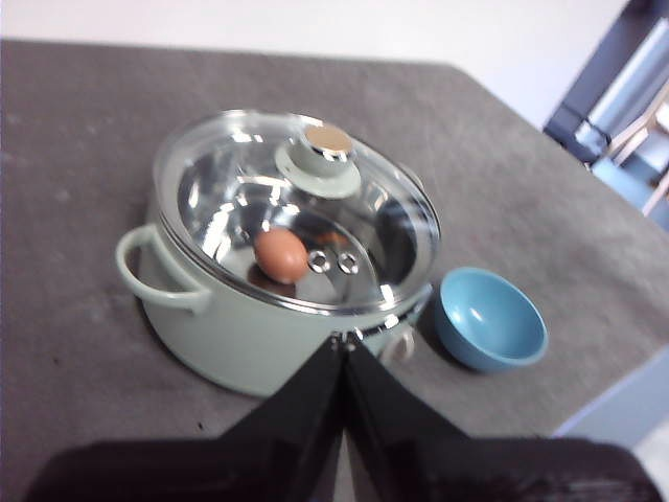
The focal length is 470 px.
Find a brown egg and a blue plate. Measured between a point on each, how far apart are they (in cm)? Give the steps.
Brown egg: pixel (280, 255), depth ≈ 41.1 cm
Blue plate: pixel (489, 319), depth ≈ 52.8 cm
Gap across the image ≈ 22.9 cm
Depth gap = 52.8 − 41.1 = 11.7 cm
Total distance = √(gap across the image² + depth gap²) = √(22.9² + 11.7²) = 25.7 cm
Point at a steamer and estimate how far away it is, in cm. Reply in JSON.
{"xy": [241, 324], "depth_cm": 32.1}
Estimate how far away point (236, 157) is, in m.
0.427
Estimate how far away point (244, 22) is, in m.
0.849
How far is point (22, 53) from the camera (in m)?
0.651
